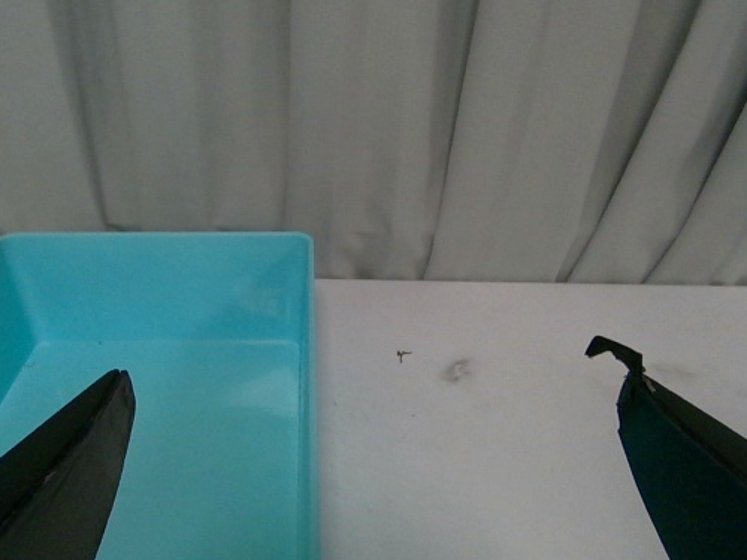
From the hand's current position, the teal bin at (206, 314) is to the left.
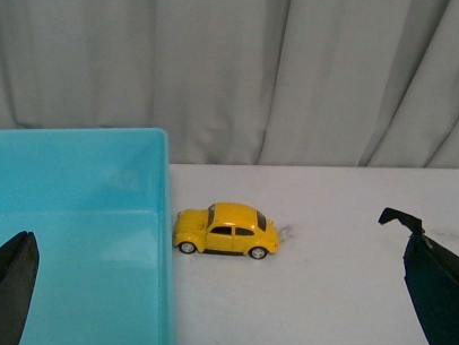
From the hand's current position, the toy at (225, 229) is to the right.
